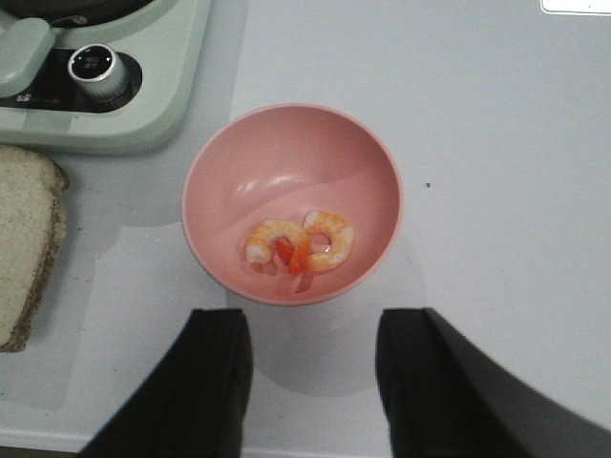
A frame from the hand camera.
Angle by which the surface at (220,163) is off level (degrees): 66
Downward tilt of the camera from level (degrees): 69
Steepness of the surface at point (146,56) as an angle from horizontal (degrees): 2
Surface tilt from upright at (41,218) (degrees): 82
